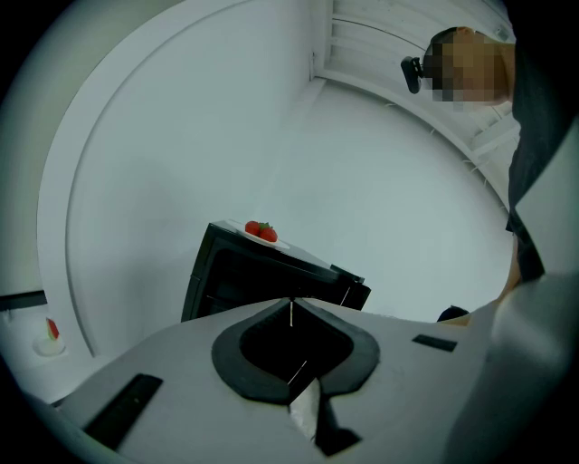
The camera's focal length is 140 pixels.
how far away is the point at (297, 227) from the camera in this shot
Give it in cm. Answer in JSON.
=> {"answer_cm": 98.3}
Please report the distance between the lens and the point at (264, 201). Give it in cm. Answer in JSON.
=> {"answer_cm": 100.7}
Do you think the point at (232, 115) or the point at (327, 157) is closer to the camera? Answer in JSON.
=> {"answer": "point at (232, 115)"}
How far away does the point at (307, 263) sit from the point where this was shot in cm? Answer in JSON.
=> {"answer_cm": 30.5}
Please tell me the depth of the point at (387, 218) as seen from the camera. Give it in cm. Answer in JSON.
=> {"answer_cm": 93.1}
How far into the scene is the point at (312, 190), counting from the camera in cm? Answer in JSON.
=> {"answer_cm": 98.2}
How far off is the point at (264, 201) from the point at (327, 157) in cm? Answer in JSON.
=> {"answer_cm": 61.1}
